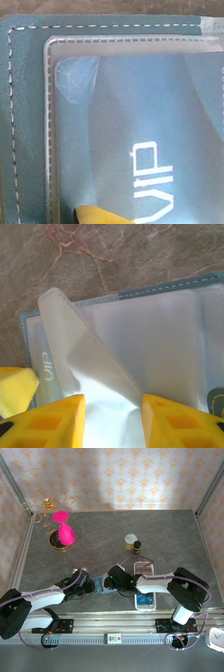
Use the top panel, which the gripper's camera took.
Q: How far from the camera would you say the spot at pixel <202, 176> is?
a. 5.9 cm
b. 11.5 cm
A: b. 11.5 cm
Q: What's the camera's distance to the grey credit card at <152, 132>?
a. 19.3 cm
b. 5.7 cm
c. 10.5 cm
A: c. 10.5 cm
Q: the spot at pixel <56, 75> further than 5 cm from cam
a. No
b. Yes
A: b. Yes
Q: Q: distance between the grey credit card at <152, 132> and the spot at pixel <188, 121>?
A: 1.2 cm
